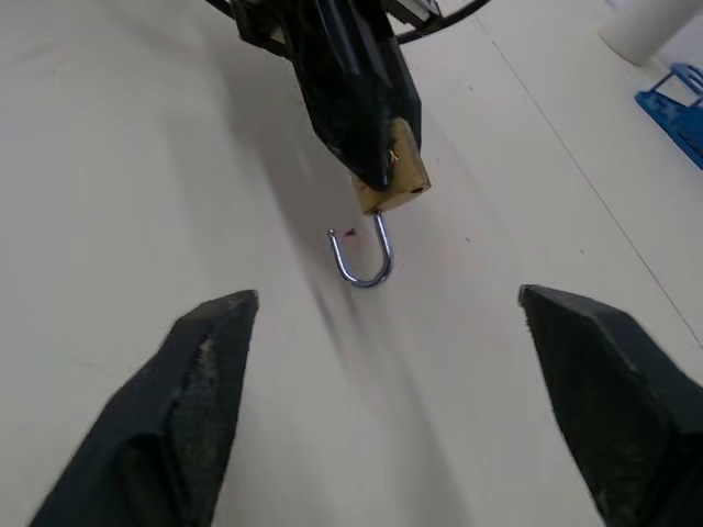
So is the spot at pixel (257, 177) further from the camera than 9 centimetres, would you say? yes
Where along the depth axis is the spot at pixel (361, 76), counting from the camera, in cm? roughly 13.8 centimetres
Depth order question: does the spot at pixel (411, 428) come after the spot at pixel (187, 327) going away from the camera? yes
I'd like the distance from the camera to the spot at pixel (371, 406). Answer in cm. roughly 15.9 centimetres
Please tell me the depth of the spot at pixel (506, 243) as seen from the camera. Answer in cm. roughly 24.5 centimetres
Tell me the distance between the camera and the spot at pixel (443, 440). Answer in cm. roughly 16.3 centimetres
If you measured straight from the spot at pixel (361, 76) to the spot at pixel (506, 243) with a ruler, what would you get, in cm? roughly 14.5 centimetres
